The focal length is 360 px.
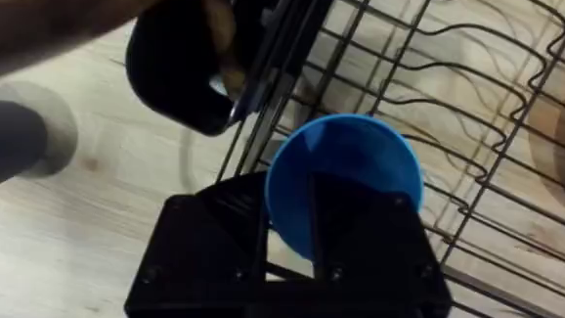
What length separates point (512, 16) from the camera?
276 mm

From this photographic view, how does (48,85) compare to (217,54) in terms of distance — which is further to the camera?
(48,85)

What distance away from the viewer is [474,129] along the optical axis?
293 millimetres

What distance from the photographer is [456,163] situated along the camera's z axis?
0.978 ft

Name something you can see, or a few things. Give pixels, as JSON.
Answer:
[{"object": "blue cup", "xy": [343, 168]}]

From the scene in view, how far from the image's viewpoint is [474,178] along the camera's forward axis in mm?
300

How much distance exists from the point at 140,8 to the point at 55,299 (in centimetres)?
30.9

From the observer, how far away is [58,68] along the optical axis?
0.275 metres

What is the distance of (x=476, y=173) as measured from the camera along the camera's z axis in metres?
0.300

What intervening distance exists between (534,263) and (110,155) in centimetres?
37.5

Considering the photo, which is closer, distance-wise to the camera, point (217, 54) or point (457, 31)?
point (217, 54)

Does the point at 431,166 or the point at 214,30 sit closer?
the point at 214,30

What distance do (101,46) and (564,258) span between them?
429 mm

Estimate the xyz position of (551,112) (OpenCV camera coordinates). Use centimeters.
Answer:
(22.1, -3.9, 29.1)

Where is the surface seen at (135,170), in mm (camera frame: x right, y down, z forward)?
(-120, 9, 292)

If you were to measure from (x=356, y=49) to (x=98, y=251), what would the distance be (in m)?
0.271

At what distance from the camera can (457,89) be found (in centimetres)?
28.6

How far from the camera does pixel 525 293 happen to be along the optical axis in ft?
1.062
